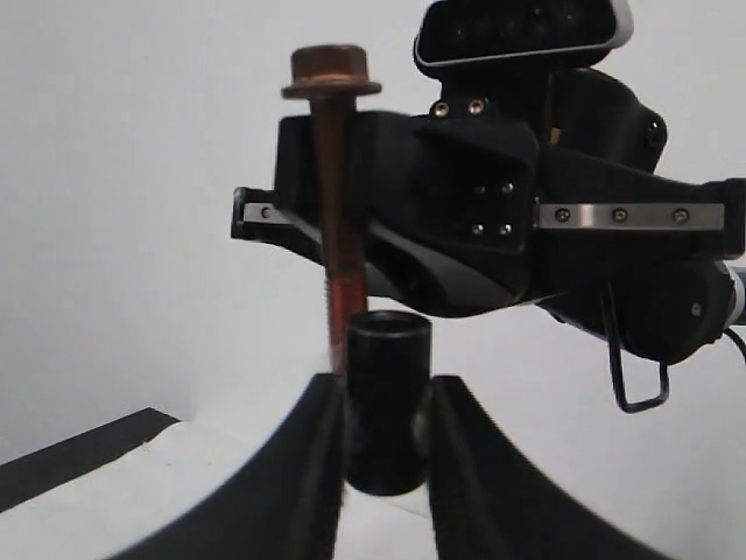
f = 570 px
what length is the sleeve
I make the sleeve about 1.3 inches.
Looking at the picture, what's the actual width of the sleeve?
Maybe 0.6 inches.
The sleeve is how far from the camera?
Its depth is about 4.1 inches.
